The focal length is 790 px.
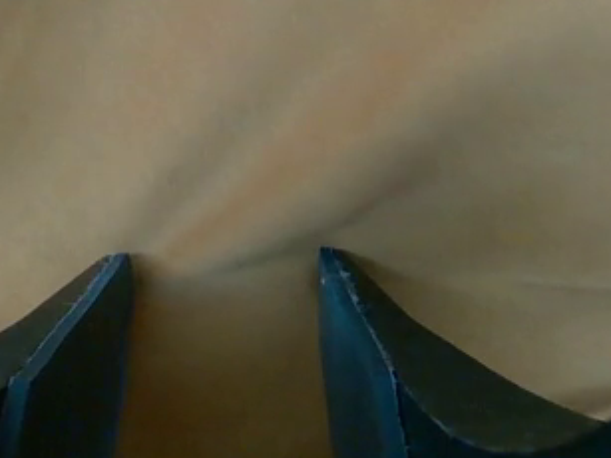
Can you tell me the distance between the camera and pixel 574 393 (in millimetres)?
150

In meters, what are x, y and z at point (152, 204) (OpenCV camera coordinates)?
(-0.029, -0.005, 0.149)

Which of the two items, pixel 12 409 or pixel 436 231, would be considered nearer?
pixel 12 409

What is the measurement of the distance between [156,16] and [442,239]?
68 millimetres

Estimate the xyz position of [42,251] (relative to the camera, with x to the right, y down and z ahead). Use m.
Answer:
(-0.052, 0.005, 0.155)

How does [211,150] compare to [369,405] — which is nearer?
[369,405]

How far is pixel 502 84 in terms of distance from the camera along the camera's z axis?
13.8 cm

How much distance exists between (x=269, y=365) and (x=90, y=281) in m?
0.041

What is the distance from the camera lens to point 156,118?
145mm

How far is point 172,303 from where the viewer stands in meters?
0.150

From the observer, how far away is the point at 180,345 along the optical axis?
0.152 m

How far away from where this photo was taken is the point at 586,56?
13.6cm

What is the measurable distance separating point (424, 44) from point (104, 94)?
0.061m

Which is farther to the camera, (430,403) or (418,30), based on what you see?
(418,30)

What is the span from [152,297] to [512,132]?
7.3 cm

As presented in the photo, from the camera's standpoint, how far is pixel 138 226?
0.493ft

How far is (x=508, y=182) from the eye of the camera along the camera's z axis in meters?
0.144

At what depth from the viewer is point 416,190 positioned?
0.476 ft

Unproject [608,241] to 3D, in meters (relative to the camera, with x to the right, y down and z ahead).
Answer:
(0.054, 0.002, 0.145)

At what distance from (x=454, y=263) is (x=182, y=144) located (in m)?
0.056

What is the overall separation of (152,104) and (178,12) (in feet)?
0.058
